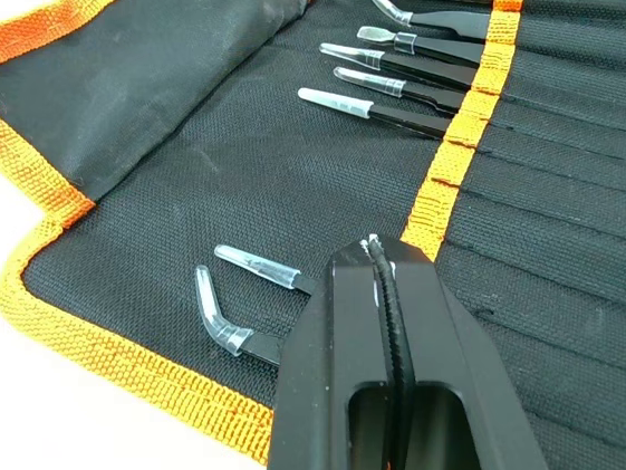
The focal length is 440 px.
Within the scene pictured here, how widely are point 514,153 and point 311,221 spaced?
60 millimetres

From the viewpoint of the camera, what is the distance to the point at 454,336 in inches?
2.55

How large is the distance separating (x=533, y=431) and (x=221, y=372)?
64 millimetres

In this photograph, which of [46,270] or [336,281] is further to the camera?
[46,270]

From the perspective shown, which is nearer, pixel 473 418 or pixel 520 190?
pixel 473 418

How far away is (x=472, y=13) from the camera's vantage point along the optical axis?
6.12 inches

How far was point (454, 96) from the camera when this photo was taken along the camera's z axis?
138mm

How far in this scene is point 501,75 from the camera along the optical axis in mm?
141

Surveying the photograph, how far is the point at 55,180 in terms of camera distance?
12.4cm

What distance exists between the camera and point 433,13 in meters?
0.160

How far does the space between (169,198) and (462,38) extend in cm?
11.6

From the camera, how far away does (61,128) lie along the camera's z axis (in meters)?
0.129

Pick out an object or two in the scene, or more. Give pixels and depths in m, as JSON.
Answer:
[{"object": "open tool roll", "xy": [173, 147], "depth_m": 0.139}]

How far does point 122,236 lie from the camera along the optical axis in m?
0.122

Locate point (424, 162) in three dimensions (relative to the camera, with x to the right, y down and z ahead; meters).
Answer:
(0.032, -0.021, 0.123)

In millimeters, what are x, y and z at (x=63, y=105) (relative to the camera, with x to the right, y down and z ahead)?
(-74, -38, 131)

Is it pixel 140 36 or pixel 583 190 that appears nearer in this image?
pixel 583 190

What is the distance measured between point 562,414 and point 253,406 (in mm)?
61
